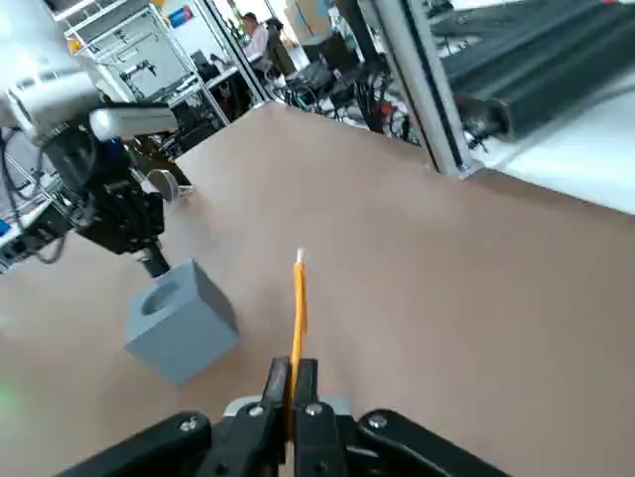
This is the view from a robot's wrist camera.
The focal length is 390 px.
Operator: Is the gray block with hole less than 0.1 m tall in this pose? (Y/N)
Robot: Y
